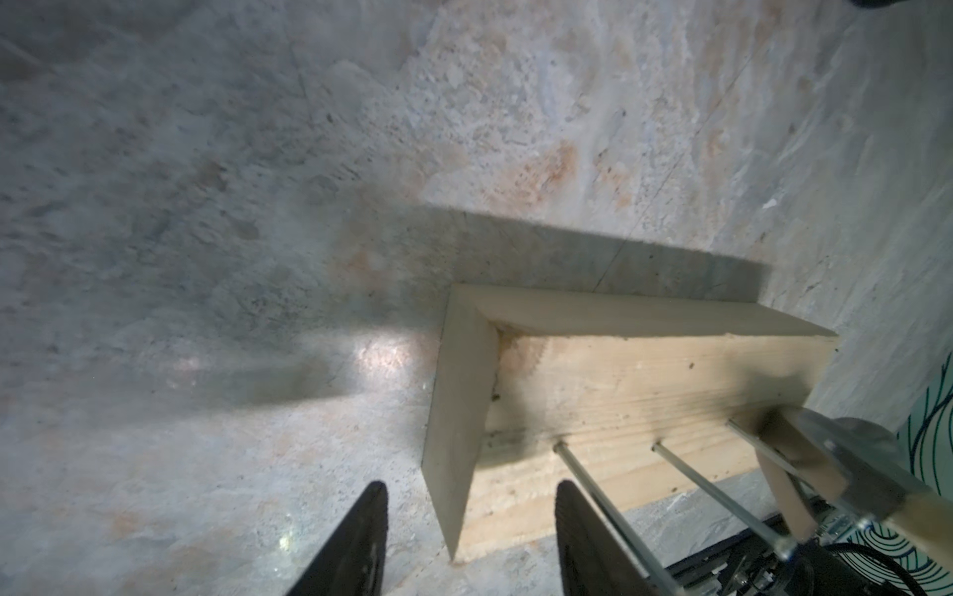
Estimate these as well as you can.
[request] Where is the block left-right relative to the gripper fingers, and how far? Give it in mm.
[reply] 43 mm right
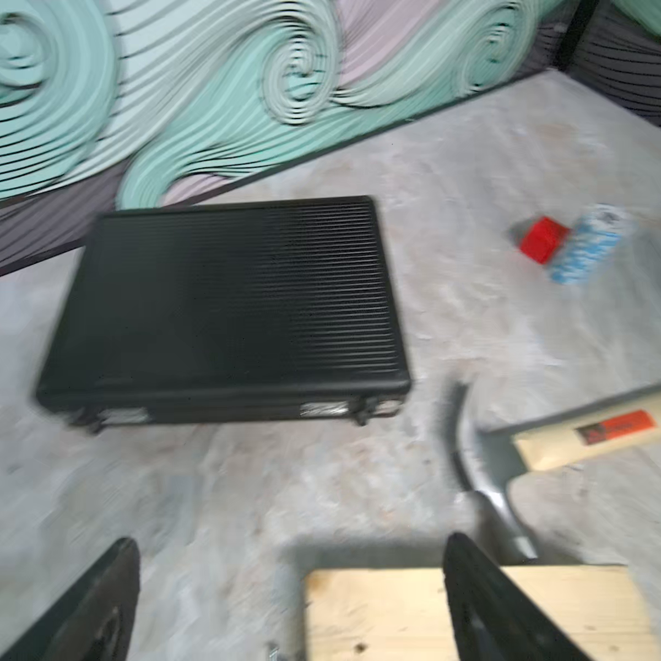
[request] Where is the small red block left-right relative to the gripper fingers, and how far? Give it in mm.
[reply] 271 mm right
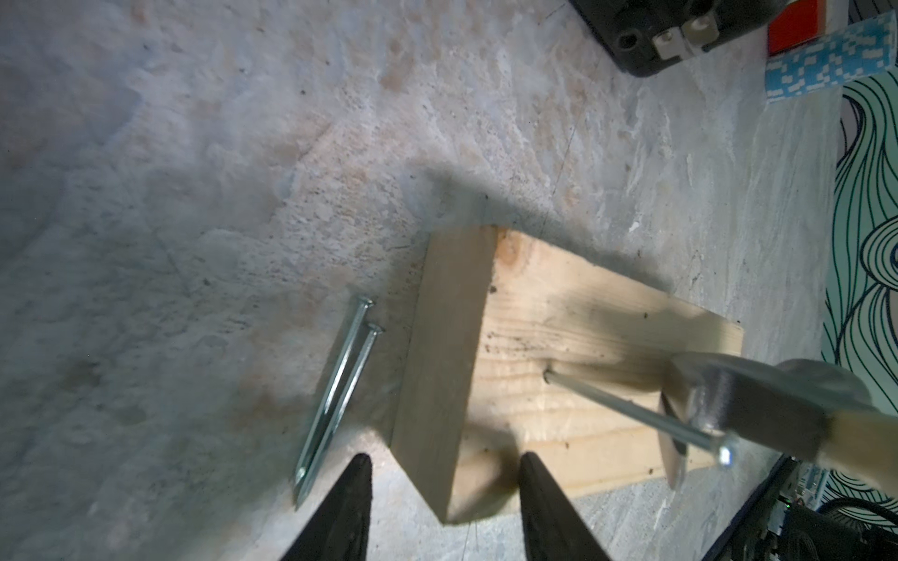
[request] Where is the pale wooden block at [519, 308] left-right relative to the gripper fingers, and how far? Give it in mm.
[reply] 22 mm right
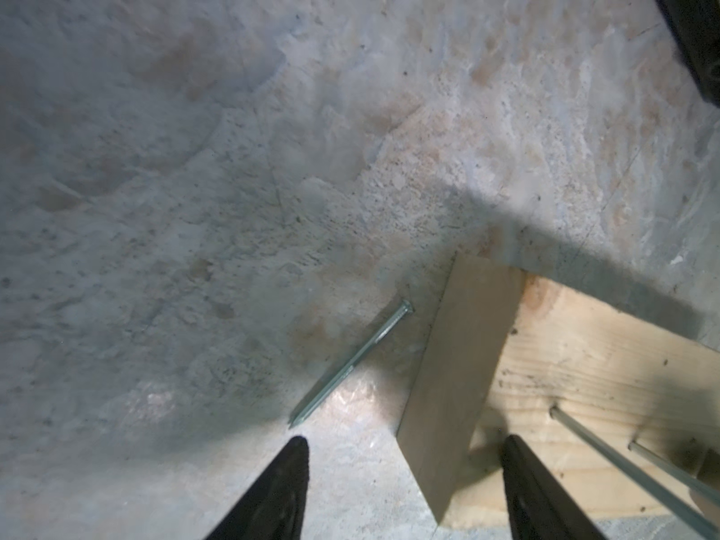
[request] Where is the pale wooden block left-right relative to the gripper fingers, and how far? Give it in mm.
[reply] 38 mm right
